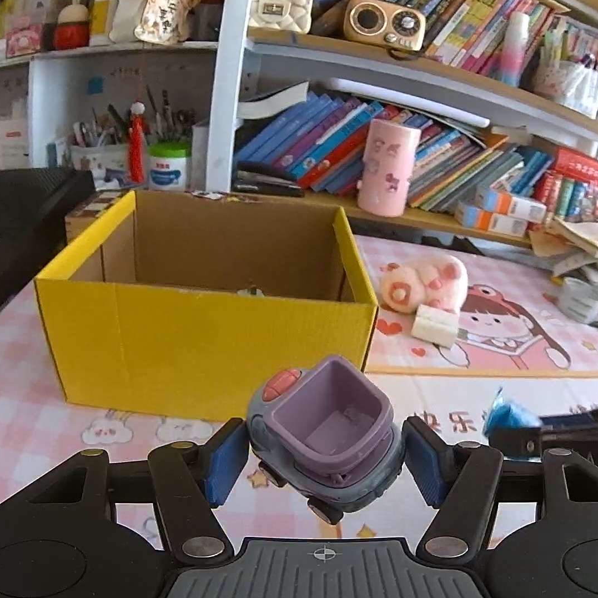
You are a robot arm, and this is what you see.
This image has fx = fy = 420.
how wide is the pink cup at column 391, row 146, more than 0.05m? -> Yes.
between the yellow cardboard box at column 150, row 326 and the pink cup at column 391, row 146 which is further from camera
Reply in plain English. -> Looks like the pink cup.
